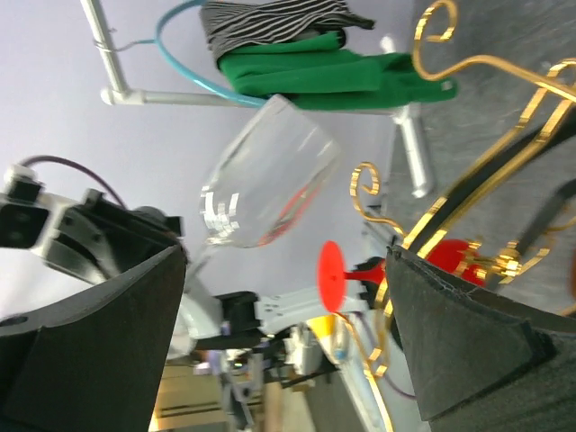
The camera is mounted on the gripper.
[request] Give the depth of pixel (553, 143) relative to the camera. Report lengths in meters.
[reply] Roughly 0.168 m.
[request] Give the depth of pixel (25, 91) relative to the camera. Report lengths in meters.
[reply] Roughly 0.661 m.
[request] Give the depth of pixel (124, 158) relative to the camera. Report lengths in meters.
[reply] Roughly 0.740 m.
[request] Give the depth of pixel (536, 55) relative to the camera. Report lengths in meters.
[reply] Roughly 0.435 m.
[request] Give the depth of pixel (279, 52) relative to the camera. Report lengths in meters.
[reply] Roughly 0.494 m.
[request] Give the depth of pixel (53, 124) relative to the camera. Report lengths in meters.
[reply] Roughly 0.689 m.
